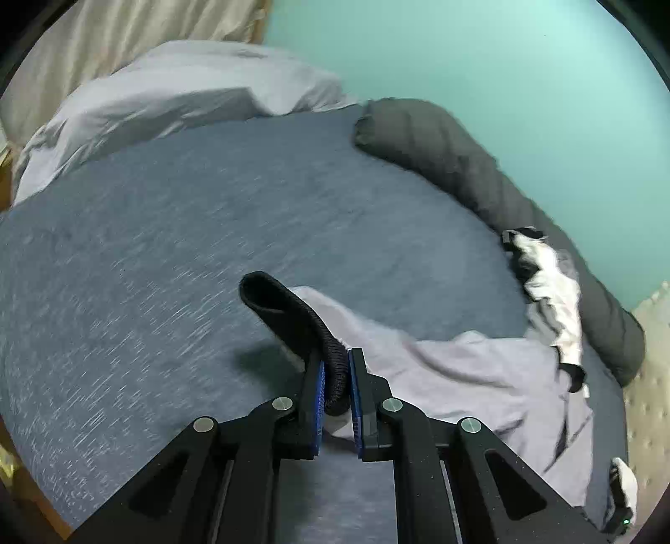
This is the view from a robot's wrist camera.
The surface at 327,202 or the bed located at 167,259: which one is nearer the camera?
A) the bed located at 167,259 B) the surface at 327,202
A

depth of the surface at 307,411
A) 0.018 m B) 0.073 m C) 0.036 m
B

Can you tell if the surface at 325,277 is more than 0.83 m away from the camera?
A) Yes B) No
B

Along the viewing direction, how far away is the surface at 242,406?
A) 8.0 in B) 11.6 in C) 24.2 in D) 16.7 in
A

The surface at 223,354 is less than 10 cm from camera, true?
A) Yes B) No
B

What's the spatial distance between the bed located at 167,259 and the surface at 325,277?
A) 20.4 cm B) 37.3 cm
A

